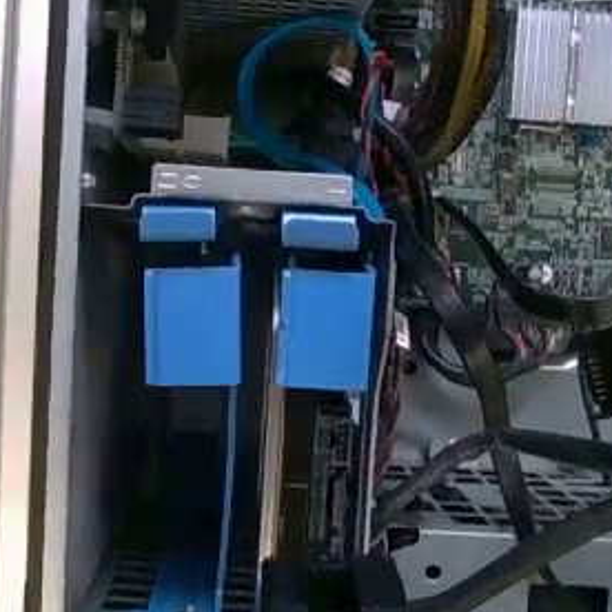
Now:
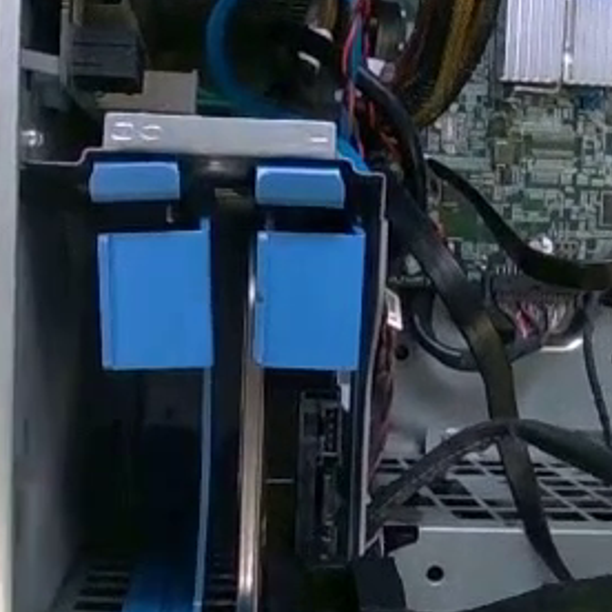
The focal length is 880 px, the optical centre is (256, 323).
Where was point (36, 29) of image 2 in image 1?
[91, 85]
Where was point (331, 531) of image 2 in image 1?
[340, 531]
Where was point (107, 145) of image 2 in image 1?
[154, 192]
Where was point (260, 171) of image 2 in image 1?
[285, 217]
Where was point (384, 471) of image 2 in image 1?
[390, 477]
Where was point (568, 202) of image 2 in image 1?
[568, 233]
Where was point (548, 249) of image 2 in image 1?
[548, 276]
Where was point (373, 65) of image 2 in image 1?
[389, 109]
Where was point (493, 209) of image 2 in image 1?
[493, 244]
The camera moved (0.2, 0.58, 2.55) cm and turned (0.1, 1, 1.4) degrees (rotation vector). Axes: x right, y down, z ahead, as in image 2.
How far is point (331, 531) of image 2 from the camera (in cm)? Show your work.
In image 1: (340, 531)
Lens distortion: small
Corrected for the turn = (340, 531) rotated by (-0.1, -1, -1.4) degrees = (330, 530)
Disparity in x = 330 - 331 = -1 px, too small to triangulate
Estimated depth ≈ 17.8 cm
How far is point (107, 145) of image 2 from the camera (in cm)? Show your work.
In image 1: (154, 192)
Lens distortion: small
Corrected for the turn = (154, 192) rotated by (-0.1, -1, -1.4) degrees = (135, 196)
Disparity in y = 196 - 145 = 51 px
Pixels from centre = 196 - 323 = -127 px
Depth = (focal length × move down - pixels from centre × move ahead) / disparity = (880 × 0.58 - (-127) × 2.55) / 51 = (510.4 - (-323.85)) / 51 = 834.25 / 51 = 16.4 cm
